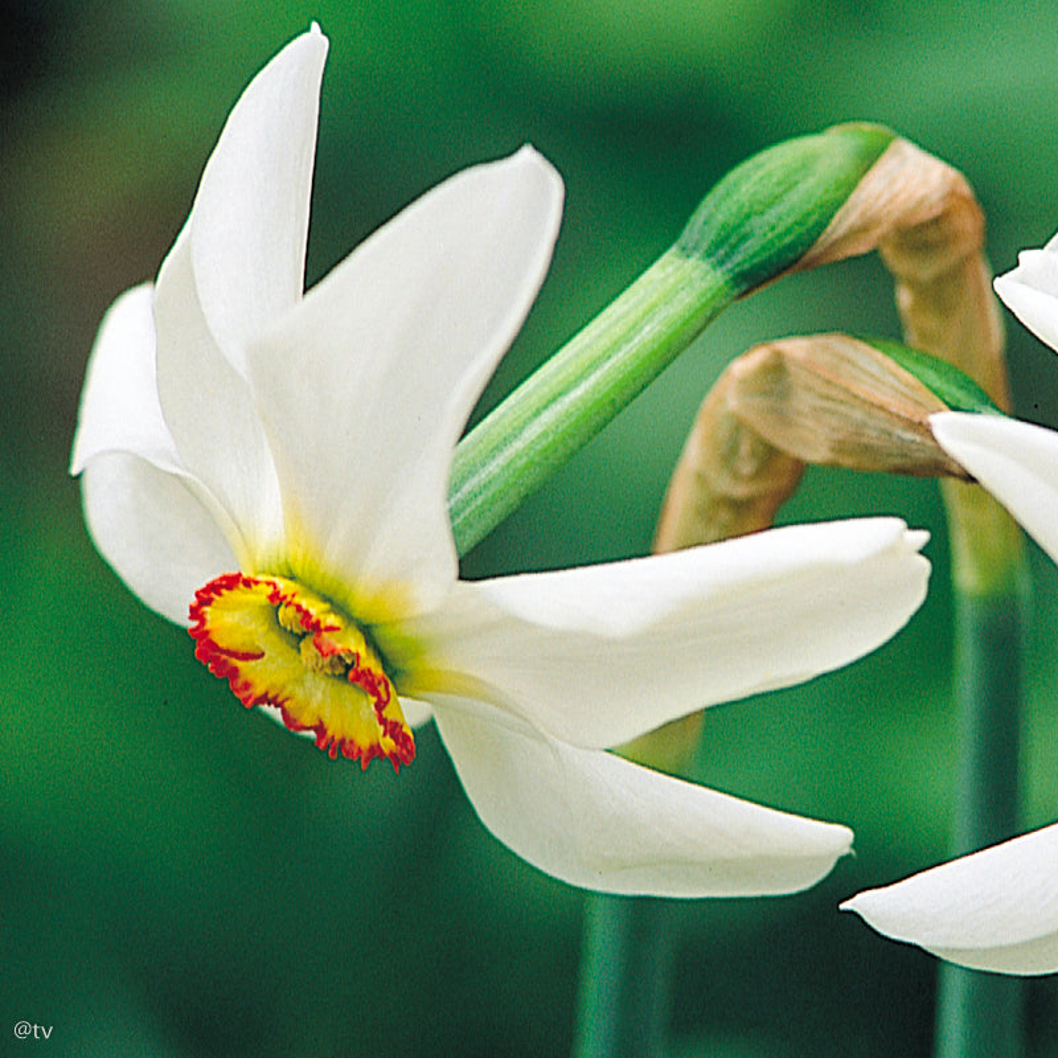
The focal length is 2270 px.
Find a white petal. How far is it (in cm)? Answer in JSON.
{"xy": [672, 626], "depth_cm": 12.2}
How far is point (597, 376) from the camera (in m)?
0.130
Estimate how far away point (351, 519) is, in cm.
12.9
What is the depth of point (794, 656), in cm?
12.2
